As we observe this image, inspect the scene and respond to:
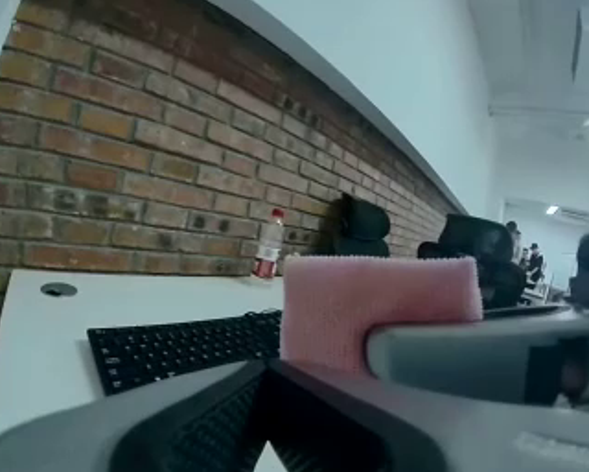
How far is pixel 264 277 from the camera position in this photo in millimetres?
752

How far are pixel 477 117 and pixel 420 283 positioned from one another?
3023 mm

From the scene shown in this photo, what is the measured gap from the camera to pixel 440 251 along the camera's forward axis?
1252 mm

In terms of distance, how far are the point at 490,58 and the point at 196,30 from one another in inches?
125.38

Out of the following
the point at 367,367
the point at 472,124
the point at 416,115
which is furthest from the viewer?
the point at 472,124

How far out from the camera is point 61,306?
0.353 m

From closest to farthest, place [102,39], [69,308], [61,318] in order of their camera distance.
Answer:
[61,318]
[69,308]
[102,39]

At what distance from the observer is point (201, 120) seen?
2.090 ft

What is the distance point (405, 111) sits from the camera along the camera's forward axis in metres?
1.129

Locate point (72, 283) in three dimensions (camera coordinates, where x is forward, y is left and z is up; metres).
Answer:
(0.441, 0.430, -0.096)

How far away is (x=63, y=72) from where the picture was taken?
15.21 inches

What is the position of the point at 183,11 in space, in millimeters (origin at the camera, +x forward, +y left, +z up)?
(524, 253, 541)

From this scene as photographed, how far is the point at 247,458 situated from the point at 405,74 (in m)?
1.352

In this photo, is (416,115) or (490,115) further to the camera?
(490,115)

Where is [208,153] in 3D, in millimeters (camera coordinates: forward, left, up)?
(673, 217, 212)

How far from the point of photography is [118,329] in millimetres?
316

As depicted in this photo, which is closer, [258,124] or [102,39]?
[102,39]

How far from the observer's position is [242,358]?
14.18 inches

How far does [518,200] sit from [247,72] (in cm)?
442.4

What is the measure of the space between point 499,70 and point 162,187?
3.560m

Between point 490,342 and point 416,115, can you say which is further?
point 416,115

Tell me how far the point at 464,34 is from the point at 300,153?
6.767ft

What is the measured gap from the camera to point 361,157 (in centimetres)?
120.1
